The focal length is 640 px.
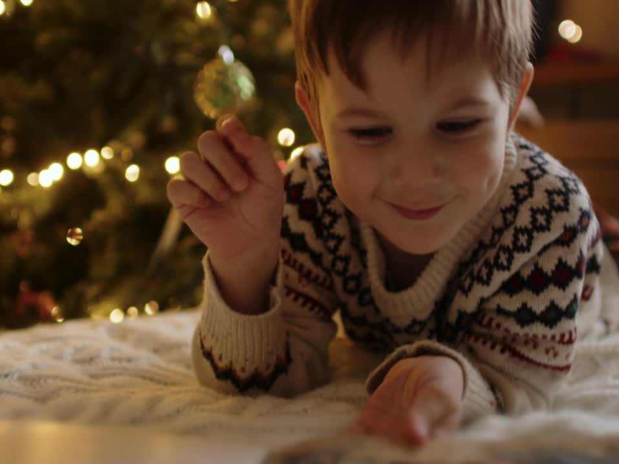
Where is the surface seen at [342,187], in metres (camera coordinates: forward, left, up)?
(0.60, -0.03, 0.04)

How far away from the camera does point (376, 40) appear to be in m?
0.52

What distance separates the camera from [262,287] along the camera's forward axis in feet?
2.19

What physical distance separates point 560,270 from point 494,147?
0.54 ft

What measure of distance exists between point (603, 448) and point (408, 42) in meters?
0.32

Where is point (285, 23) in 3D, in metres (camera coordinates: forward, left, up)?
(1.34, 0.05, 0.44)

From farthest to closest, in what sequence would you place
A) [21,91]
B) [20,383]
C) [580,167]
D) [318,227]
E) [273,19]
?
[580,167]
[273,19]
[21,91]
[318,227]
[20,383]

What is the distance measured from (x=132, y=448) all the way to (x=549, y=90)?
2.08 m

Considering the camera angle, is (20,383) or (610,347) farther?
(610,347)

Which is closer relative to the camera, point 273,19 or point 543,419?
point 543,419

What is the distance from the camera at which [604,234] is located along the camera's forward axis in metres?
1.06

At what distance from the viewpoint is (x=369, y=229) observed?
28.9 inches

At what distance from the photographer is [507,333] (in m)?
0.65

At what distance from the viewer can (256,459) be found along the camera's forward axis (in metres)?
0.43

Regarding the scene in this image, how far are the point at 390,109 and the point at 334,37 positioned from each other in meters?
0.08

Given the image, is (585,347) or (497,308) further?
(585,347)

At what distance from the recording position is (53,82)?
1.20 metres

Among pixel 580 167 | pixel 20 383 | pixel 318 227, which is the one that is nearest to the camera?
pixel 20 383

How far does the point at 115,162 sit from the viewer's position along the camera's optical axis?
116cm

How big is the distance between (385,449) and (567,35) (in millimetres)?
2122

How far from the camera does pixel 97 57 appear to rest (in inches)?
47.9

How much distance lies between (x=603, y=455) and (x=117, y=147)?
998mm

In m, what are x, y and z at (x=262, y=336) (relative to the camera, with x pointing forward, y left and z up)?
(0.65, 0.05, -0.11)
